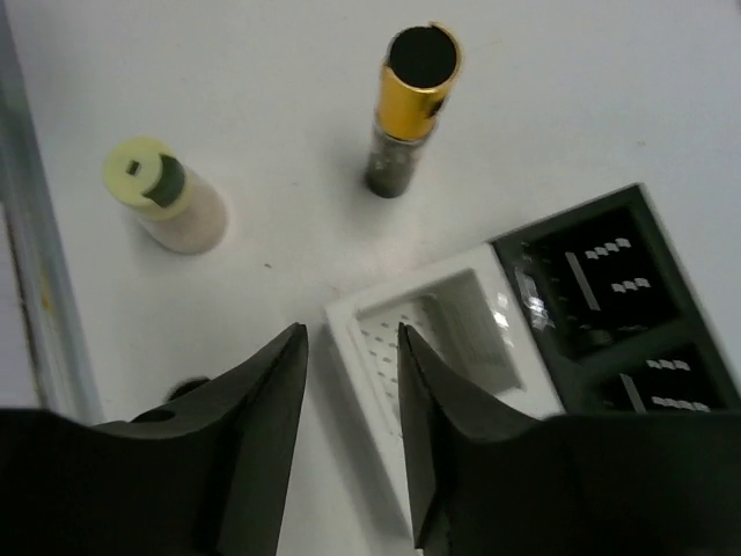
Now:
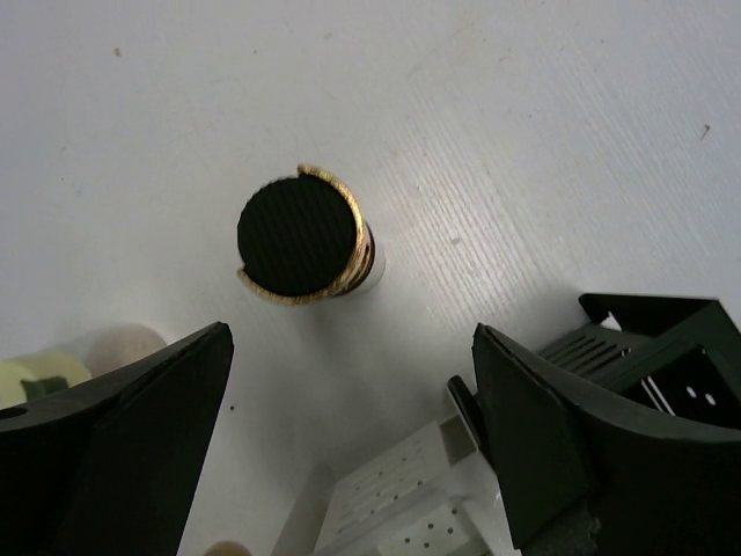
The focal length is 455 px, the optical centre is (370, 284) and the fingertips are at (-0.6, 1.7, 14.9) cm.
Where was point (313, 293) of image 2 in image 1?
[421, 88]
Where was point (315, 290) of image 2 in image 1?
[423, 87]
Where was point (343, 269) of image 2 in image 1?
[441, 83]
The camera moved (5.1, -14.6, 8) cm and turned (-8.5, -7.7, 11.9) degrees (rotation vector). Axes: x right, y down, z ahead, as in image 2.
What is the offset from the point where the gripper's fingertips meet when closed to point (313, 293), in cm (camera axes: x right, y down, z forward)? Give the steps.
Match in image 1: (421, 88)
Lens distortion: small
Without the rotation = (421, 88) rotated by (8.5, 7.7, -11.9) degrees = (437, -17)
Disparity in y = -17 - 293 = -310 px
Pixels from centre = -17 - 284 = -301 px
Depth = (focal length * move down - pixels from centre * move ahead) / disparity = (455 * (-14.6) - (-301) * 8) / (-310) = (-6643 - (-2408)) / (-310) = -4235 / (-310) = 13.7 cm
Right of the camera = (x - centre x) * depth / focal length = (313 - 370) * 13.7 / 455 = -1.7 cm
Down from the camera = (y - centre y) * depth / focal length = (293 - 284) * 13.7 / 455 = 0.3 cm
From the fingertips = (right, down, depth) - fingertips = (-1.7, 0.3, 13.7) - (-0.6, 1.7, 14.9) = (-1.1, -1.4, -1.2) cm
Would the fingertips close on that exact spot? no
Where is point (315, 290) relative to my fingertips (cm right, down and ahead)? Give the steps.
Match in image 1: (423, 87)
Lens distortion: small
Without the rotation = (423, 87) rotated by (8.5, 7.7, -11.9) degrees = (439, -18)
Disparity in y = -18 - 290 = -308 px
Pixels from centre = -18 - 284 = -302 px
Depth = (focal length * move down - pixels from centre * move ahead) / disparity = (455 * (-14.6) - (-302) * 8) / (-308) = (-6643 - (-2416)) / (-308) = -4227 / (-308) = 13.7 cm
Right of the camera = (x - centre x) * depth / focal length = (315 - 370) * 13.7 / 455 = -1.7 cm
Down from the camera = (y - centre y) * depth / focal length = (290 - 284) * 13.7 / 455 = 0.2 cm
From the fingertips = (right, down, depth) - fingertips = (-1.7, 0.2, 13.7) - (-0.6, 1.7, 14.9) = (-1.1, -1.5, -1.2) cm
Would the fingertips close on that exact spot? no
